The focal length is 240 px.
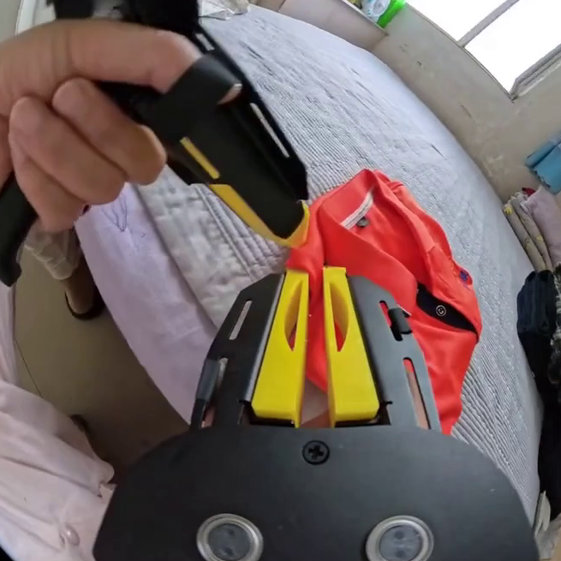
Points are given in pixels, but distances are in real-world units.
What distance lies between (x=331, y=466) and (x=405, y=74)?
7.697 ft

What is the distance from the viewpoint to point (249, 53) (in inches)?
12.87

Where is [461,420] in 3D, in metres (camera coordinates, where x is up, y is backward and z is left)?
(-0.182, -0.217, -0.218)

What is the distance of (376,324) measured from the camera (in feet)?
0.265

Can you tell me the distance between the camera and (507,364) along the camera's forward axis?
1.063ft

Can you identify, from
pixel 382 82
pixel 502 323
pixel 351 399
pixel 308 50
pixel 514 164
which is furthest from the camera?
pixel 514 164

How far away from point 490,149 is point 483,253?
1.527 metres

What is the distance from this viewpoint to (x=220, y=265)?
0.175 m

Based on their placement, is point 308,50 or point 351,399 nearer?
point 351,399

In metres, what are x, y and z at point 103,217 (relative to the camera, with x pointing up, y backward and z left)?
(0.044, -0.152, 0.135)

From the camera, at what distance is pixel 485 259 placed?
47.4 centimetres

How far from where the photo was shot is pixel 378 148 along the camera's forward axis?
0.389m

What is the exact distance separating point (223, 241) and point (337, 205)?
0.116 meters

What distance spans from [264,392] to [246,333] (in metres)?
0.023

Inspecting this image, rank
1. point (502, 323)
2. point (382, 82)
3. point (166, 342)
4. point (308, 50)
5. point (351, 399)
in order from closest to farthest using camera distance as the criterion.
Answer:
point (351, 399)
point (166, 342)
point (502, 323)
point (308, 50)
point (382, 82)

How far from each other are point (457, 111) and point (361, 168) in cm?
186.7

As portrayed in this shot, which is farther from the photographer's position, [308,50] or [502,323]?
[308,50]

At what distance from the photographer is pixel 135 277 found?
0.498 feet

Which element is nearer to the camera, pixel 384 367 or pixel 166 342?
pixel 384 367

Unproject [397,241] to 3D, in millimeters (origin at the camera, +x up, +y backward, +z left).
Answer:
(42, -242, -129)

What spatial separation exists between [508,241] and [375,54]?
1885mm

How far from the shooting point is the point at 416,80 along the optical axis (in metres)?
1.297

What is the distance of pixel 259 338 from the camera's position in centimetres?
8.1
